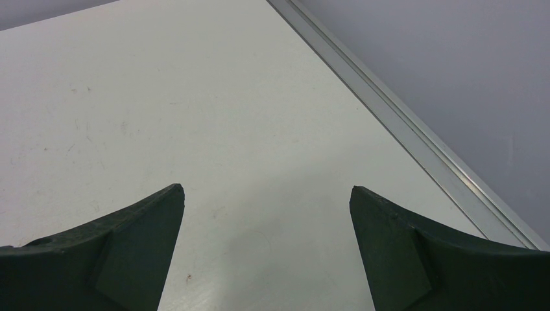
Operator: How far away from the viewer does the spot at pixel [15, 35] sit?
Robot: 37.3 cm
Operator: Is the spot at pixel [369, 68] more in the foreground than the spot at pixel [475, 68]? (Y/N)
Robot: N
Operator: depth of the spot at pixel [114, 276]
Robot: 8.2 cm
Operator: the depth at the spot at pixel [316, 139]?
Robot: 27.9 cm
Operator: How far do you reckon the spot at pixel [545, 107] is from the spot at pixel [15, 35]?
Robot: 58.7 cm
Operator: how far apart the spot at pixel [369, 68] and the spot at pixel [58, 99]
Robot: 36.9 cm
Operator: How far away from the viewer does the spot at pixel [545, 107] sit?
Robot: 21.0 cm
